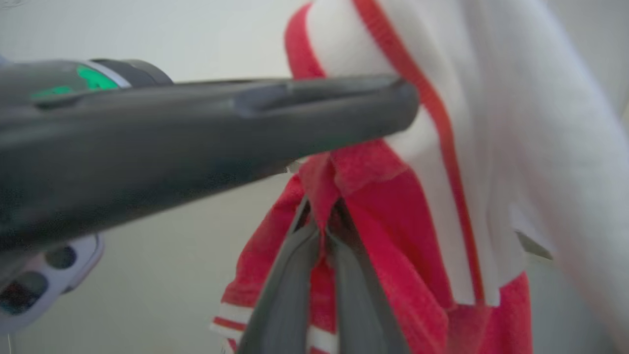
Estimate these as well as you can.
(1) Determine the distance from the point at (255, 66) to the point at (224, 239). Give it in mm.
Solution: About 650 mm
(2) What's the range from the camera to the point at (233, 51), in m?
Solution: About 0.87 m
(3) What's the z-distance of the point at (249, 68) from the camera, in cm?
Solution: About 90 cm
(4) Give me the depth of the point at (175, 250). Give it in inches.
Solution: About 34 in
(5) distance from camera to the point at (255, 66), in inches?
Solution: About 35 in
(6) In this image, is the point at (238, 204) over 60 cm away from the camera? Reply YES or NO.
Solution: YES
